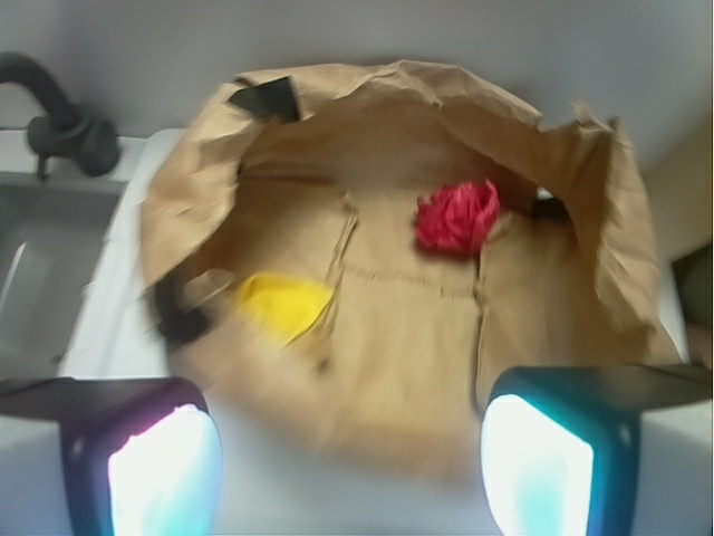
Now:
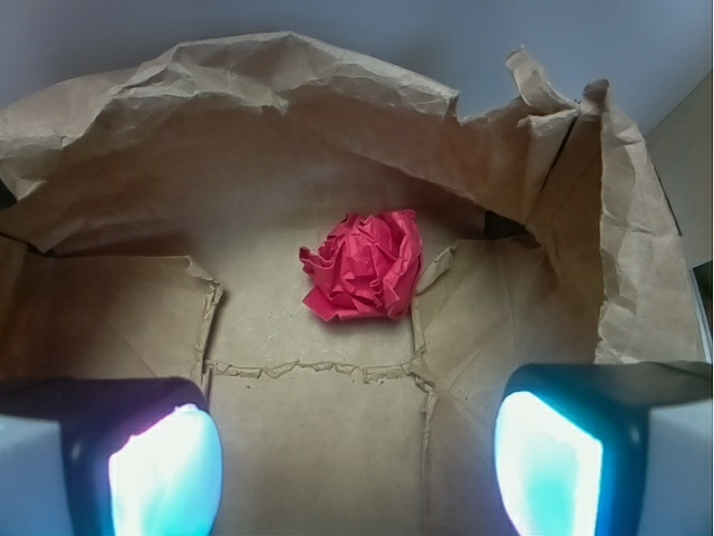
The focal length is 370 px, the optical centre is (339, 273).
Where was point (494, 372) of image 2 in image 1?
[528, 306]
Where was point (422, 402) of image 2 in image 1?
[478, 315]
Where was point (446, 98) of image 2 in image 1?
[536, 116]
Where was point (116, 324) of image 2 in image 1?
[280, 227]
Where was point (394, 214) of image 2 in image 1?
[486, 183]
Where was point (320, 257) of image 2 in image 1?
[431, 204]
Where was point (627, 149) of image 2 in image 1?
[625, 152]
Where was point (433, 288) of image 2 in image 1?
[496, 241]
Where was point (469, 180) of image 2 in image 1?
[536, 168]
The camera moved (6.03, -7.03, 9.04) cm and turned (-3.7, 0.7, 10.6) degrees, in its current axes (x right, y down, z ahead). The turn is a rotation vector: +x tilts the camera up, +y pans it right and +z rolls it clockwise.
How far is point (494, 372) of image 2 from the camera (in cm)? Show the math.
Same point in image 1: (528, 306)
Lens distortion: small
Without the rotation = (528, 306) rotated by (3.7, -0.7, -10.6) degrees = (523, 247)
Parallax in y = 247 - 372 = -125 px
Pixels from centre = 247 - 273 = -26 px
Depth = (focal length * move down - pixels from centre * move ahead) / parallax = (370 * (-7.03) - (-26) * 9.04) / (-125) = (-2601.1 - (-235.04)) / (-125) = -2366.06 / (-125) = 18.9 cm
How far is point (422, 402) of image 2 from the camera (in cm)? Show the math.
Same point in image 1: (478, 315)
Lens distortion: small
Without the rotation = (478, 315) rotated by (3.7, -0.7, -10.6) degrees = (476, 265)
Parallax in y = 265 - 402 = -137 px
Pixels from centre = 265 - 273 = -8 px
Depth = (focal length * move down - pixels from centre * move ahead) / parallax = (370 * (-7.03) - (-8) * 9.04) / (-137) = (-2601.1 - (-72.32)) / (-137) = -2528.78 / (-137) = 18.5 cm
